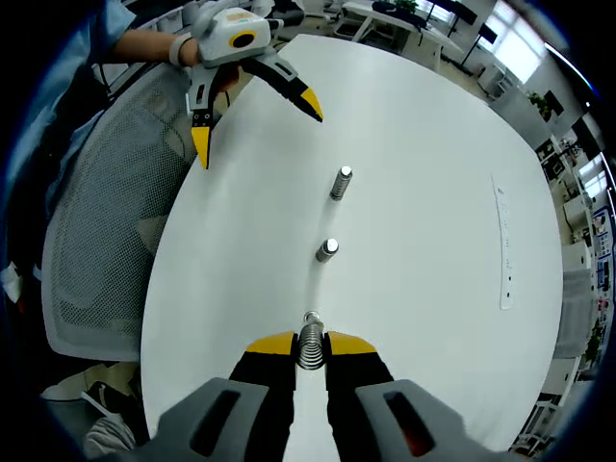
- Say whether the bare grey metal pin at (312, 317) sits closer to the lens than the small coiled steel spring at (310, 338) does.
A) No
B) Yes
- A)
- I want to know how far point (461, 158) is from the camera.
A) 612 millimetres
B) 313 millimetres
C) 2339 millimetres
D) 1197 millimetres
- B)
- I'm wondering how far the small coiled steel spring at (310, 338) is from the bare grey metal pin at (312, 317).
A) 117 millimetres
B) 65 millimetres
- A)
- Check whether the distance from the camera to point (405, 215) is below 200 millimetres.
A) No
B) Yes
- A)
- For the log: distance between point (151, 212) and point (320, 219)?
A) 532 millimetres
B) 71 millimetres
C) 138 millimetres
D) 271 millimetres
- D)
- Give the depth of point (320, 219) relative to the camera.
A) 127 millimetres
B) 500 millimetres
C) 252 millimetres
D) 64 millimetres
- C)
